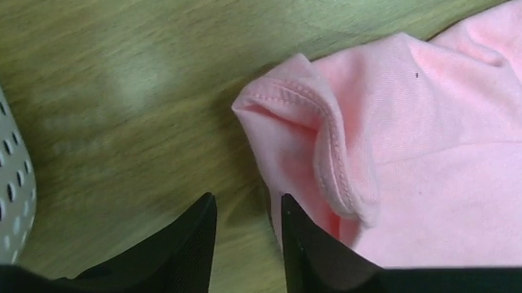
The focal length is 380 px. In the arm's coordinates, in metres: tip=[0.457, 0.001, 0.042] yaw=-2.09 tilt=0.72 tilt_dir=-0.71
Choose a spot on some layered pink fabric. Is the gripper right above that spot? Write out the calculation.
Layered pink fabric: pixel (420, 150)
Going straight down, the gripper lands at: (241, 182)
Gap right in the picture ~ 0.075 m
Gap up in the picture ~ 0.016 m
Picture right, in the arm's axes = (cos(yaw), sin(yaw)) = (cos(-2.09), sin(-2.09)) = (-0.496, -0.868)
Picture up, in the arm's axes = (-sin(yaw), cos(yaw)) = (0.868, -0.496)
Move = gap right * picture right + gap up * picture up = 0.075 * (-0.496, -0.868) + 0.016 * (0.868, -0.496) = (-0.023, -0.073) m
New position = tip + move = (0.457, 0.001) + (-0.023, -0.073) = (0.434, -0.072) m
Length of the move = sqrt((-0.023)**2 + (-0.073)**2) = 0.077 m
Lined up (within 0.02 m)? 0.077 >= 0.02, so no
